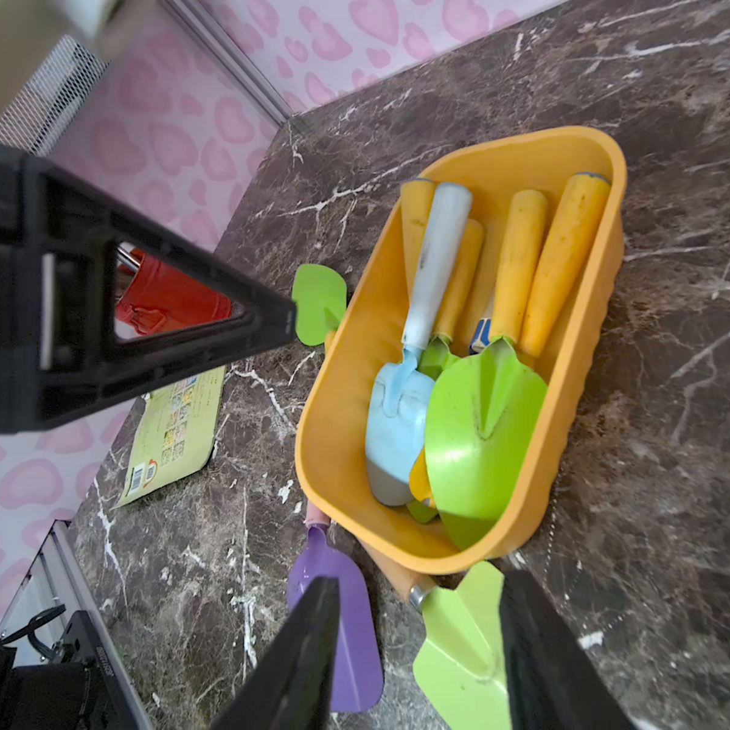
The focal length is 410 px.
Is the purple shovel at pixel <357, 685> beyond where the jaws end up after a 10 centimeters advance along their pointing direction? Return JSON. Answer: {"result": false}
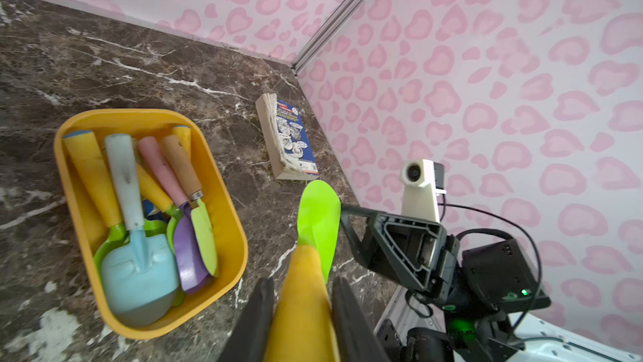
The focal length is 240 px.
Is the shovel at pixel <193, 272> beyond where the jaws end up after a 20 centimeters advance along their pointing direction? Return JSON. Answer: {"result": false}
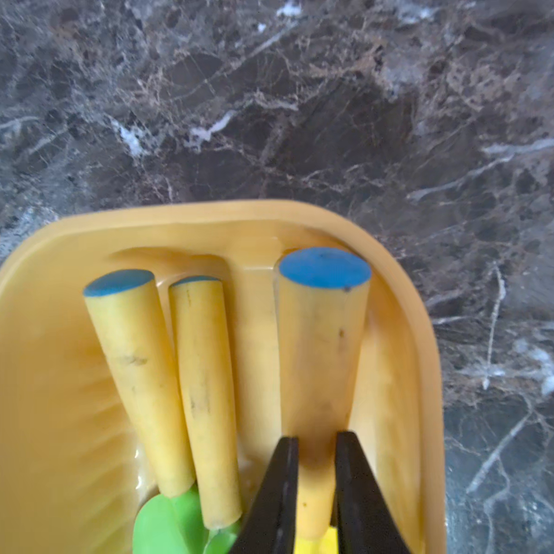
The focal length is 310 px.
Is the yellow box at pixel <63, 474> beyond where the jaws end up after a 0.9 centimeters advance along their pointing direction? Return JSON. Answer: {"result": true}
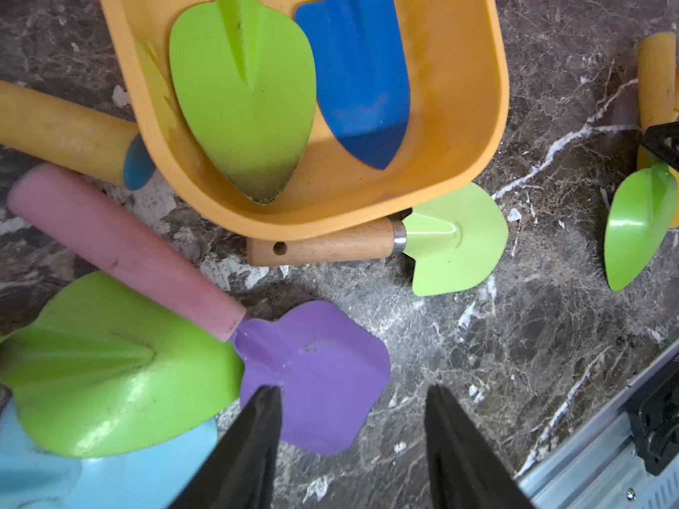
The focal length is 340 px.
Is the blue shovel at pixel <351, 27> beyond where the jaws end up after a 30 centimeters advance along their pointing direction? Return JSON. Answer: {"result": false}
